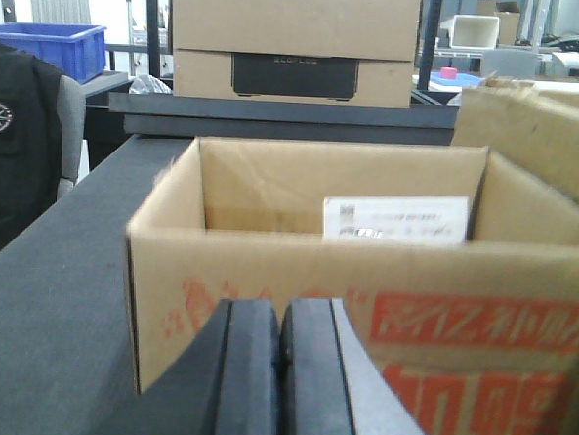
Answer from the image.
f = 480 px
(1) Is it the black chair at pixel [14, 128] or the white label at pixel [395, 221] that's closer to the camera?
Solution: white label
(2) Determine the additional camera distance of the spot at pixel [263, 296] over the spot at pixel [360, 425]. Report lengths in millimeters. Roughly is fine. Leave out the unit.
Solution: 134
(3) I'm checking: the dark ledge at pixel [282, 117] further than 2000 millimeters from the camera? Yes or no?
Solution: no
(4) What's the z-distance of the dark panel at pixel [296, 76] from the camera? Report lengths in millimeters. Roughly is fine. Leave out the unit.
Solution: 941
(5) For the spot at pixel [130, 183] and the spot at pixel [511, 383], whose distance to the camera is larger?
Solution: spot at pixel [130, 183]
